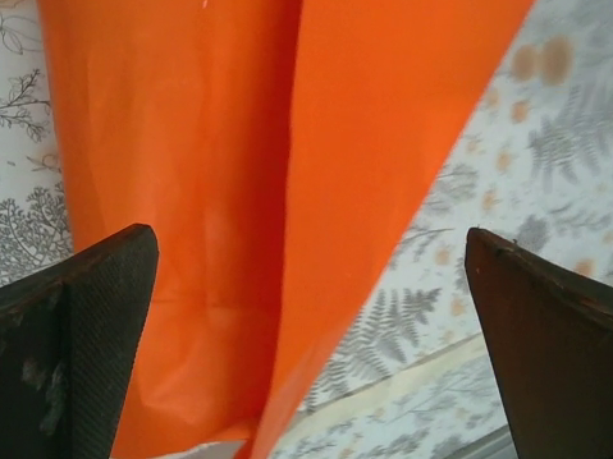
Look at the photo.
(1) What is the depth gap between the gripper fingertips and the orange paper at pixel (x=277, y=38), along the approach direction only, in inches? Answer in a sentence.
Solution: Only counting the approach direction, the orange paper at pixel (x=277, y=38) is forward of the fingertip plane by 4.2 in.
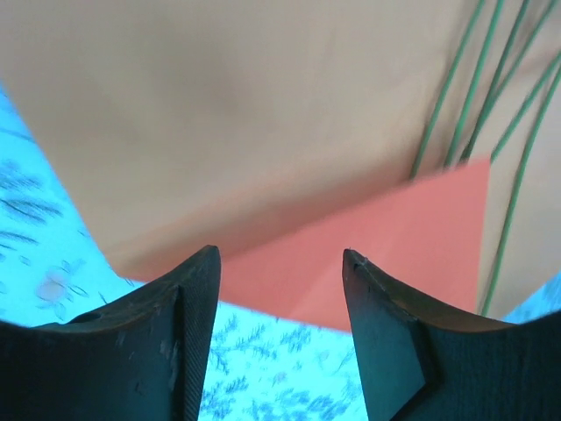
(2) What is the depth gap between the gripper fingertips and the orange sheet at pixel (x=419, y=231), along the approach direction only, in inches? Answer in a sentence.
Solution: Only counting the approach direction, the orange sheet at pixel (x=419, y=231) is forward of the fingertip plane by 3.8 in.
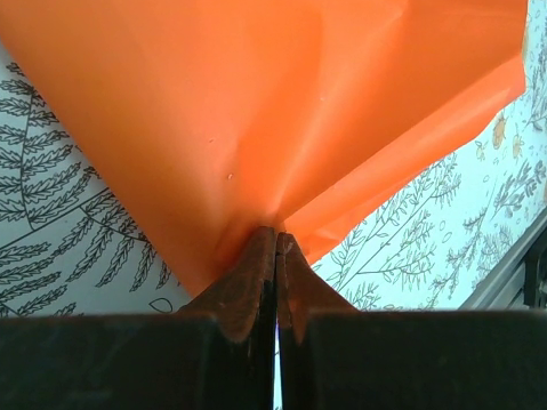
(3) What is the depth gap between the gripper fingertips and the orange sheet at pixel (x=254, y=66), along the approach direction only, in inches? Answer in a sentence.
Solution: Only counting the approach direction, the orange sheet at pixel (x=254, y=66) is forward of the fingertip plane by 1.3 in.
